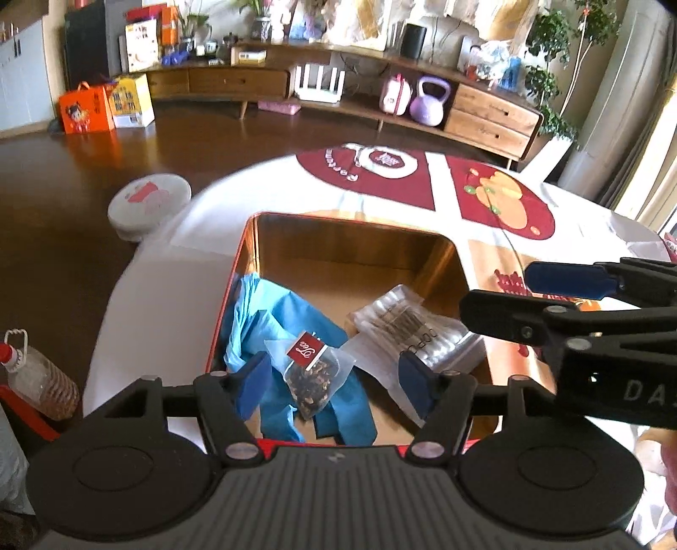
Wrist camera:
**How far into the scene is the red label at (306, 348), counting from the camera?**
Roughly 0.198 metres

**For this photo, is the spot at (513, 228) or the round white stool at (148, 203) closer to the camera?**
The spot at (513, 228)

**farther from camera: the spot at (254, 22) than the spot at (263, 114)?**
No

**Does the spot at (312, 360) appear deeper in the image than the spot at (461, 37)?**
No

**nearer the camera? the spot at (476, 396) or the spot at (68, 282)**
The spot at (476, 396)

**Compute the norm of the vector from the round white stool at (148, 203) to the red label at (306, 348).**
Roughly 0.840 metres

